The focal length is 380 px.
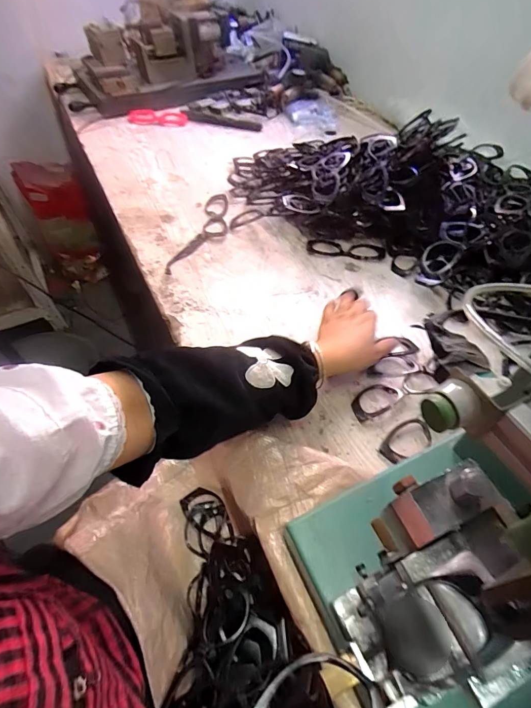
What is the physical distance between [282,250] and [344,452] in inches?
16.96

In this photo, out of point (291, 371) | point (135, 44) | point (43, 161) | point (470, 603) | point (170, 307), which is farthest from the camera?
point (43, 161)

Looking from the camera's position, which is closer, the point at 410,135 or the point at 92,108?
the point at 410,135

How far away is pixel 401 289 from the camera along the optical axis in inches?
26.72

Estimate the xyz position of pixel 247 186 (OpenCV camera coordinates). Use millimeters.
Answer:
(-33, -367, 856)

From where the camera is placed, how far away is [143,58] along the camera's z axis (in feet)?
3.35

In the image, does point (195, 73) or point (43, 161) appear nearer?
point (195, 73)

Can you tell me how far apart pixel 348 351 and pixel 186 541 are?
0.33 metres

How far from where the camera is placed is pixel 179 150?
97.9 centimetres

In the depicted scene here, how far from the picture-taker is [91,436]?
0.27 metres

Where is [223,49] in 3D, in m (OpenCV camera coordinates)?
(-0.111, -0.871, 1.138)

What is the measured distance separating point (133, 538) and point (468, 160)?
83.4 centimetres

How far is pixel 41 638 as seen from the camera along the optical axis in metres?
0.23

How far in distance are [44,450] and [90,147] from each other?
94.2cm

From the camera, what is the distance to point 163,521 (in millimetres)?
494

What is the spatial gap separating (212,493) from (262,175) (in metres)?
0.68

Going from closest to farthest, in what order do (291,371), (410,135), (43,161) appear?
1. (291,371)
2. (410,135)
3. (43,161)

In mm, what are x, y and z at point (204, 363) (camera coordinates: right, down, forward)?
(-54, 11, 363)

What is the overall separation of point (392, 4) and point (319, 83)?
1.196ft

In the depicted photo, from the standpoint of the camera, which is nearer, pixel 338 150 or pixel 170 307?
pixel 170 307

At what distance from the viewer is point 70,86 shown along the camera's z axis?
1102mm

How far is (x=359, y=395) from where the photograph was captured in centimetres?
51.7

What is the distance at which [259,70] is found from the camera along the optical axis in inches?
50.22
